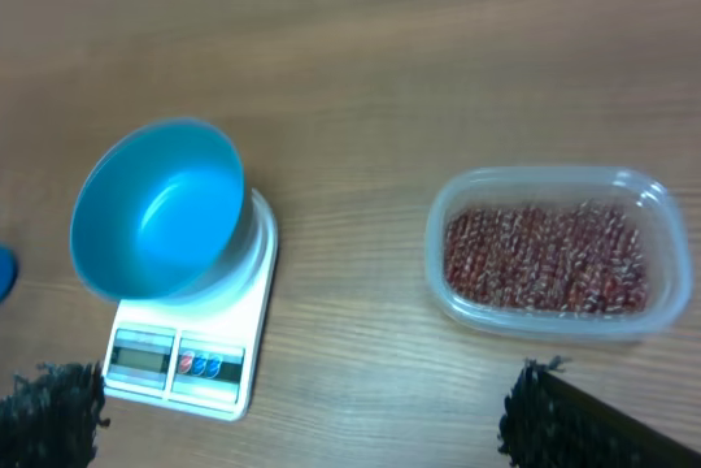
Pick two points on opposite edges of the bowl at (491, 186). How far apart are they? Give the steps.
Real size ≈ 12.6 cm
Edge pixels: (558, 167), (558, 339)
Size in the image = 339 − 167 = 172 px
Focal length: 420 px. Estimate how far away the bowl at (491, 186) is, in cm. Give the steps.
Distance from the camera = focal length × real size ÷ size in the image = 420 × 12.6 ÷ 172 = 30.8 cm
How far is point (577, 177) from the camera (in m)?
0.30
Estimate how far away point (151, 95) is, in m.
0.57
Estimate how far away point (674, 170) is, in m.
0.35
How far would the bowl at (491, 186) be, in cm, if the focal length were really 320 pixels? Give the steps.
Distance from the camera = focal length × real size ÷ size in the image = 320 × 12.6 ÷ 172 = 23.4 cm
